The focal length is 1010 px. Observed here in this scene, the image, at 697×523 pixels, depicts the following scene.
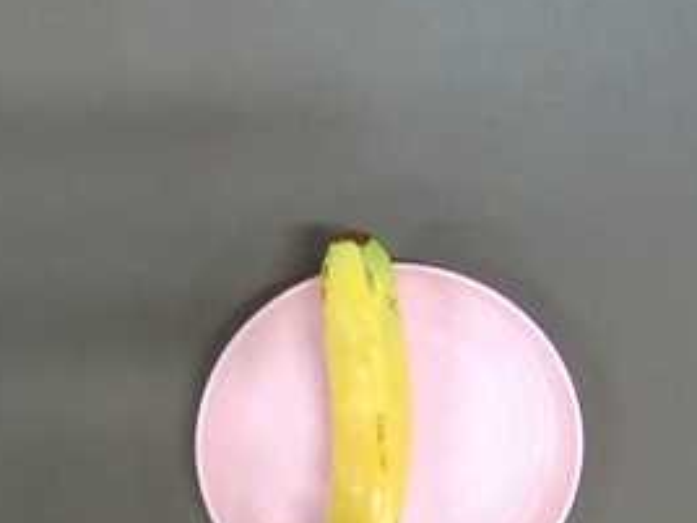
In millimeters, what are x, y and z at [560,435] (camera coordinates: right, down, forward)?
(108, 89, 518)

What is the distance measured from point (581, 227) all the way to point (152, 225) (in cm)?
21.7

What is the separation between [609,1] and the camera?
48.7 centimetres

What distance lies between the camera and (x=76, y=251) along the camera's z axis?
51.2 cm

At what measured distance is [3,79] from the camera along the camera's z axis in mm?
493

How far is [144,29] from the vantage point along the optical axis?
0.488 meters

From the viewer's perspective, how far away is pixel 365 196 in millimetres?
507

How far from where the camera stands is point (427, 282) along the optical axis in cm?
50.1

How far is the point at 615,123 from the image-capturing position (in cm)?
49.9

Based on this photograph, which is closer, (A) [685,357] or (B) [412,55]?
(B) [412,55]

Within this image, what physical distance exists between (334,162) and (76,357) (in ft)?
0.555

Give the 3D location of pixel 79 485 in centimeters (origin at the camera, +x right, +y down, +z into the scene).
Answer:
(-14.6, 12.1, 54.0)

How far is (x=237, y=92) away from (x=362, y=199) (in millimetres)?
81

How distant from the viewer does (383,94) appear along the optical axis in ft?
1.626

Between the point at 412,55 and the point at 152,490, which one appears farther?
the point at 152,490

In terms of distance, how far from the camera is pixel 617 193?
507mm

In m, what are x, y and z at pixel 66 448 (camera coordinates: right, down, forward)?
(-0.151, 0.100, 0.535)

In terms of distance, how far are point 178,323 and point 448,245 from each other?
0.145 meters

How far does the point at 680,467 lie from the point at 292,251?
0.773ft

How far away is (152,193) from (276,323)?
9.1 centimetres
